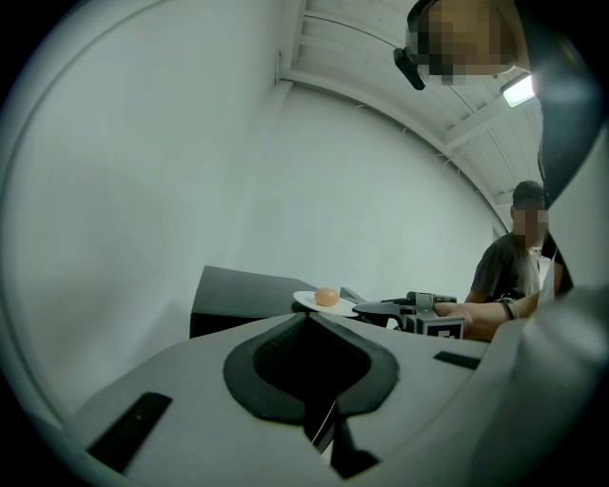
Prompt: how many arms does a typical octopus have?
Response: eight

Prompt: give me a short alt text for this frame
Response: Fisheye gripper view of a white-walled room

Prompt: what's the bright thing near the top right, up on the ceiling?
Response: a ceiling light

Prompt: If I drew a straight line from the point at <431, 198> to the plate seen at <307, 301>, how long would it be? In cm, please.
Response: roughly 168.2 cm

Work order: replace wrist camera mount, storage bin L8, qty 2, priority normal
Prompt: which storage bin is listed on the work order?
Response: L8

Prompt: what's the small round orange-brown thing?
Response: It looks like an egg.

